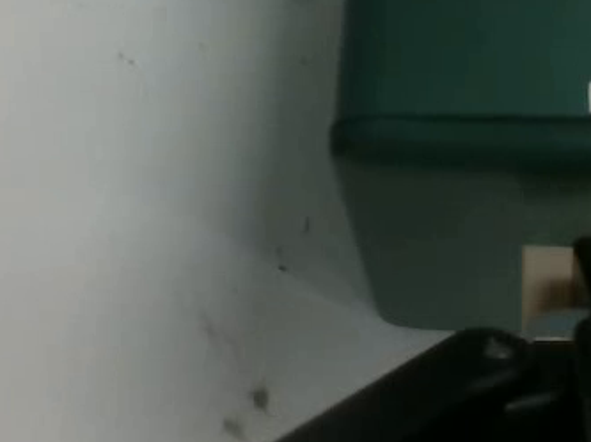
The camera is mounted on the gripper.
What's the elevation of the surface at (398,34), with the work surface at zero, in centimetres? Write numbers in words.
Sixteen centimetres.
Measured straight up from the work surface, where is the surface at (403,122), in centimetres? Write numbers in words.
Sixteen centimetres.
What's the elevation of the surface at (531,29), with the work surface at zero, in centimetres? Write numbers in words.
Sixteen centimetres.
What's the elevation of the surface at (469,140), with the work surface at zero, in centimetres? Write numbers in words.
Sixteen centimetres.
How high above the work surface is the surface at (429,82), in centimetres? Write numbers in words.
Sixteen centimetres.
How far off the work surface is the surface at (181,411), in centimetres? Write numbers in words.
Zero centimetres.
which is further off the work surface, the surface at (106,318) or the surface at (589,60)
The surface at (589,60).
